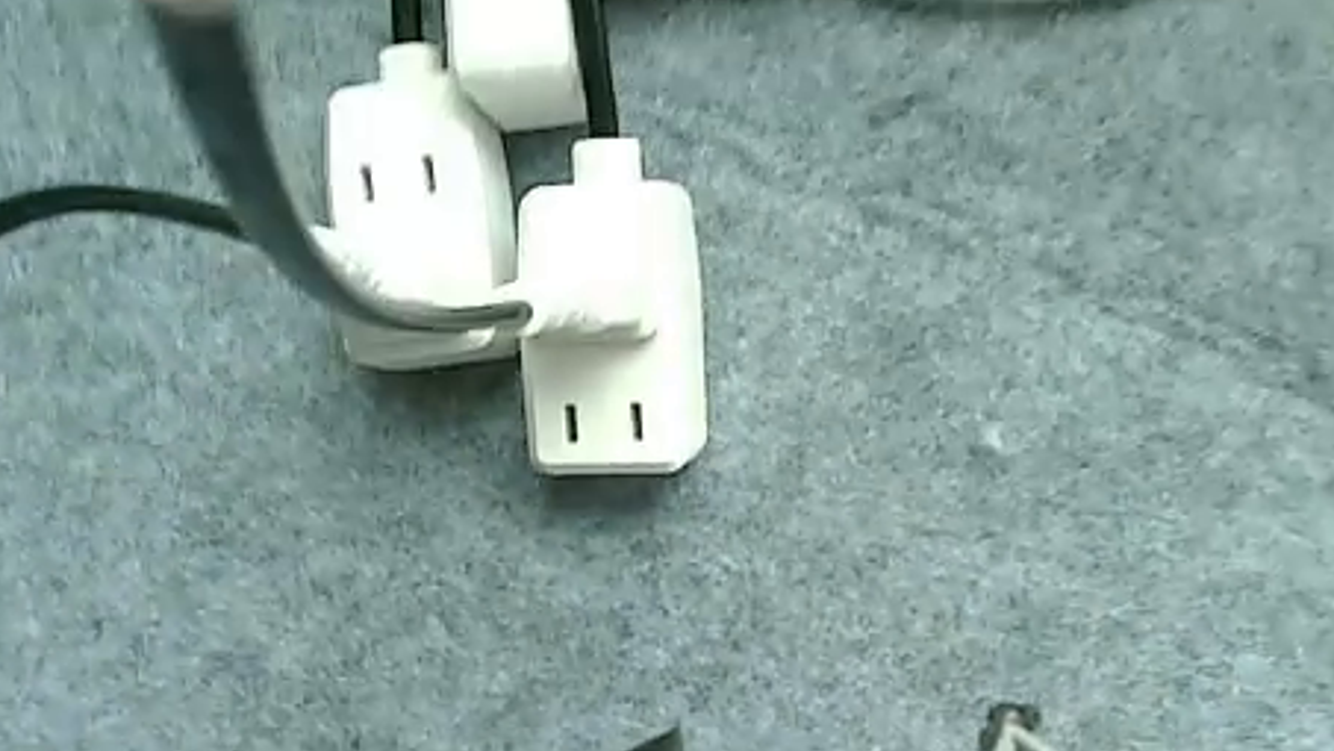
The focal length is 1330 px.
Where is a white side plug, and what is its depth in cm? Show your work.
Position in the image: (611, 240)
Opposite edges: (603, 143), (618, 472)
Span in the image = √((618 - 603)² + (472 - 143)²) = 329 px
Physical span ≈ 5.7 cm
Distance = focal length · physical span / span in the image = 1330 · 5.7 / 329 = 23.0 cm
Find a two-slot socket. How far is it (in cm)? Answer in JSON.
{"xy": [569, 413], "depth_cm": 23.7}
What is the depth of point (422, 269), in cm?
23.1
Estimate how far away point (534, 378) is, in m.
0.235
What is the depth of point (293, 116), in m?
0.266
